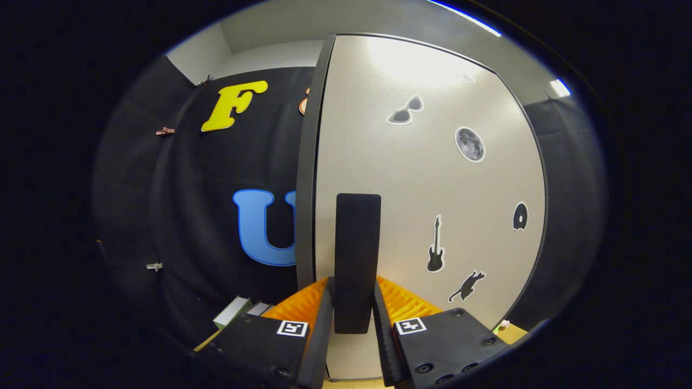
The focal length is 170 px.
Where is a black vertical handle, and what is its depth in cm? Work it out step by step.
Location: (357, 247)
Endpoints: (334, 262), (377, 264)
Apparent span = √((377 − 334)² + (264 − 262)²) = 43 px
Physical span ≈ 2.8 cm
Depth = focal length × physical span ÷ apparent span = 170 × 2.8 ÷ 43 = 11.1 cm
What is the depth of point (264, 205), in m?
0.539
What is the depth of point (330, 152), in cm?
14.4
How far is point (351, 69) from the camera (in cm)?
15.1
